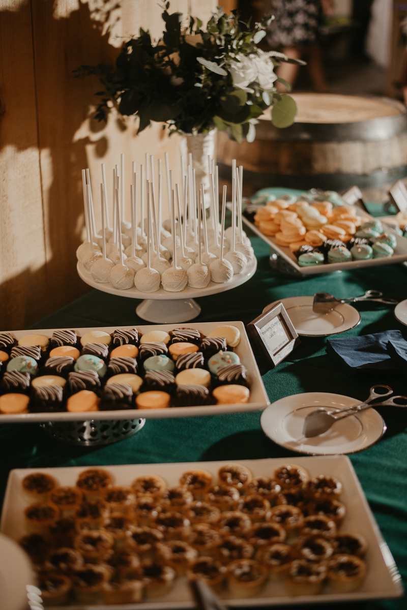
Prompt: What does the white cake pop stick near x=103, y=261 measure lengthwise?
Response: 0.16 meters

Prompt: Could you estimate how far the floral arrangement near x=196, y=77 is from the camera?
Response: 1.46 meters

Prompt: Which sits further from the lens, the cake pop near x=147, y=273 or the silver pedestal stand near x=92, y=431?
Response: the cake pop

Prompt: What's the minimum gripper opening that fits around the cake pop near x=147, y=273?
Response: 0.03 meters

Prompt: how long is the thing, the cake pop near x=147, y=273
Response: 0.16 meters

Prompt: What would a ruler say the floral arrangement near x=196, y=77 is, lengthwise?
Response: 0.41 meters

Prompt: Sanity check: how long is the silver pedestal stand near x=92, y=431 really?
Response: 0.14 meters

